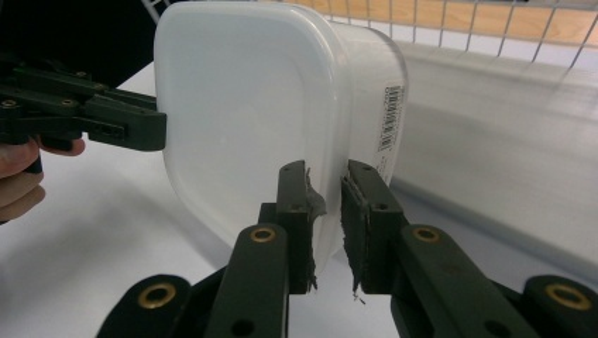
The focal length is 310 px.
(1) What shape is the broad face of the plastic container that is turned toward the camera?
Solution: It is roughly rectangular with rounded corners.
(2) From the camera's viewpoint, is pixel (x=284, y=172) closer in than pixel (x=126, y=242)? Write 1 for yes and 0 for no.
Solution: 1
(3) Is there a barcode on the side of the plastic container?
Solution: Yes, there is a barcode on its side.
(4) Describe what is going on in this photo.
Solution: A dark gripper in the foreground has its two worn jaws at the edge of a whitish plastic container, which is tilted up over a pale surface. A second dark gripper touches the container from the left, with part of a person's hand visible beside it. Wire mesh and a wood-coloured strip can be seen in the background.
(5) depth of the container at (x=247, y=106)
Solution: 14.4 centimeters.
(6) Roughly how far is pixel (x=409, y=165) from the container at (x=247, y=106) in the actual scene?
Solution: 13.0 centimeters.
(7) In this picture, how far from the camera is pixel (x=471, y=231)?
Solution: 19.4 centimeters.
